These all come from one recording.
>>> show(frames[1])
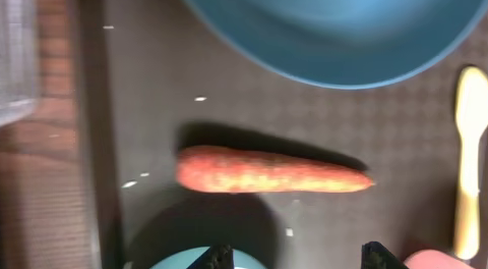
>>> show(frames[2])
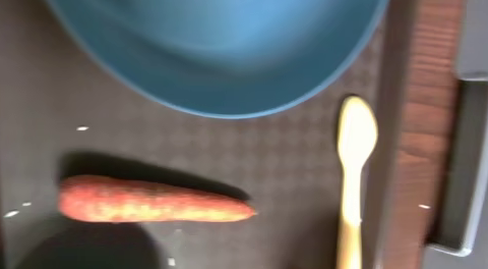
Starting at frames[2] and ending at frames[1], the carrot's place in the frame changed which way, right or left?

right

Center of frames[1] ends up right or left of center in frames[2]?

left

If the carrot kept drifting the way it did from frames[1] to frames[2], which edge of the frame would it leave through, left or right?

left

